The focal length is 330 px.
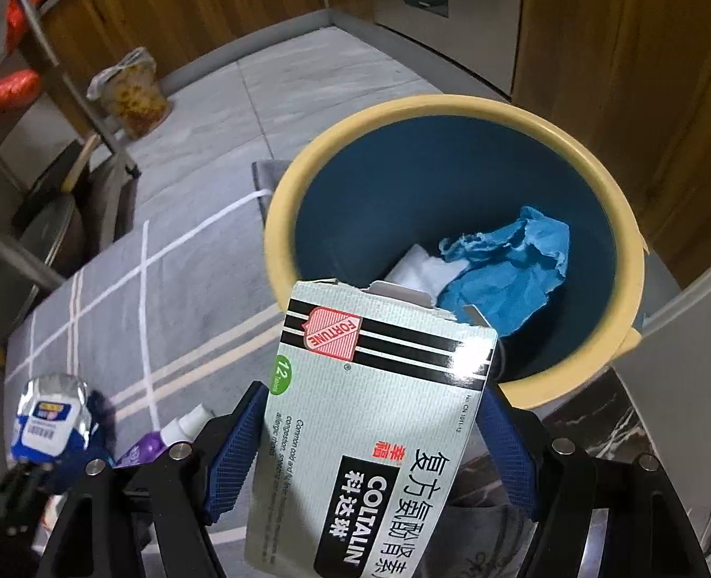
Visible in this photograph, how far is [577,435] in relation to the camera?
1.066 feet

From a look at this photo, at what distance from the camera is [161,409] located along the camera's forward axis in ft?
0.658

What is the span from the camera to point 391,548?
0.285 feet

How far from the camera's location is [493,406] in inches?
3.49

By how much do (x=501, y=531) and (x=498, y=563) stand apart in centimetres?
2.7

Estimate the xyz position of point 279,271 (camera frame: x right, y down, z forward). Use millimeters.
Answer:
(-45, -10, 191)

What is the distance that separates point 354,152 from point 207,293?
165 mm

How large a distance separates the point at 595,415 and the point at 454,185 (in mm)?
356

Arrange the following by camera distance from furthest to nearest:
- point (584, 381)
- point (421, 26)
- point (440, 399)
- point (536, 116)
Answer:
point (421, 26), point (536, 116), point (584, 381), point (440, 399)

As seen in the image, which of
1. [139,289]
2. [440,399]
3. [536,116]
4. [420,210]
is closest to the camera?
[440,399]

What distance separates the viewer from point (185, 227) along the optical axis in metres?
0.277

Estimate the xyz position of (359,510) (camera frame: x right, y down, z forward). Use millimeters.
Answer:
(0, 73, 90)

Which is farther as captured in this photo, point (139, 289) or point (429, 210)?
point (429, 210)

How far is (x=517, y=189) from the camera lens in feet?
0.919

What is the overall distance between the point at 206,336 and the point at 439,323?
0.183 meters

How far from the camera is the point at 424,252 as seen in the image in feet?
1.293

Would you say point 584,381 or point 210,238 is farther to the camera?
point 210,238

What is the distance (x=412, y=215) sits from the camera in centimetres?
35.7

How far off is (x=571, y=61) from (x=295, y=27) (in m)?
1.236

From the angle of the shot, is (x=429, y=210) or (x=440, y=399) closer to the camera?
(x=440, y=399)

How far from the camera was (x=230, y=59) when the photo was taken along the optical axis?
1.060m

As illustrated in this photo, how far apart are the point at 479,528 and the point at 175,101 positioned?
4.916ft

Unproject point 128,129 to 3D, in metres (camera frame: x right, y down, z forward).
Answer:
(-0.845, -0.591, 0.882)
